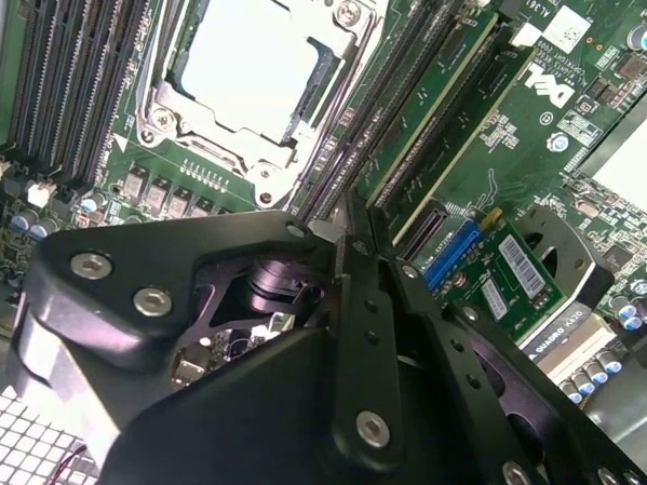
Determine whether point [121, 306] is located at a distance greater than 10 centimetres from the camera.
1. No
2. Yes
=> 1
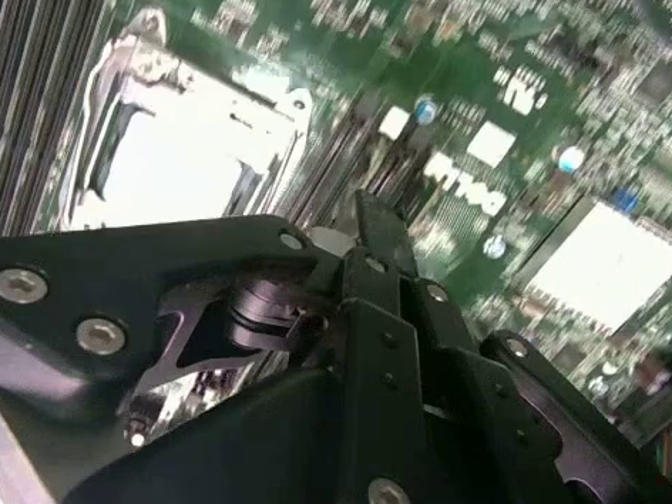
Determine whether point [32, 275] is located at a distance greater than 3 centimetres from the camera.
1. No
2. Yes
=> 2
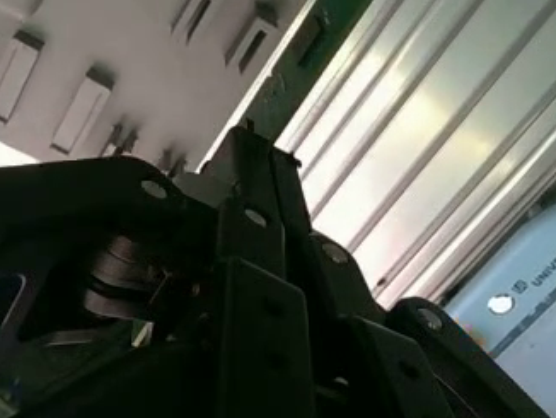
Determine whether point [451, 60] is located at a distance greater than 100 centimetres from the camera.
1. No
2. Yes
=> 1
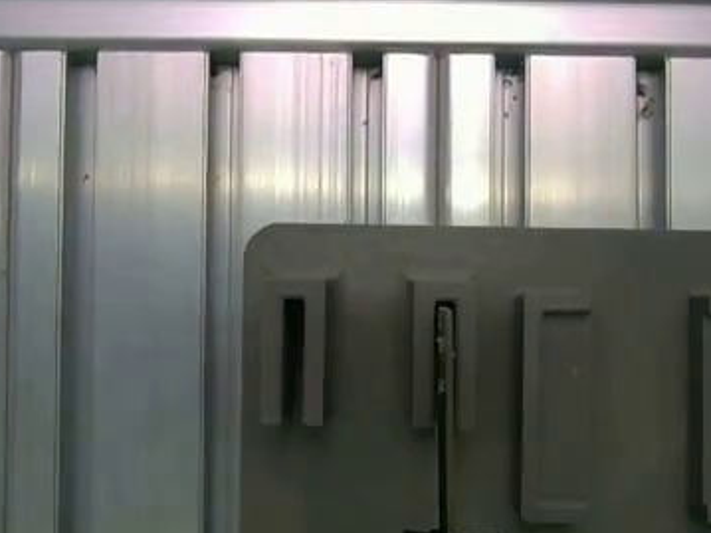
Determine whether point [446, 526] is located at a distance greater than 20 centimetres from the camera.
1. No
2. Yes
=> 1
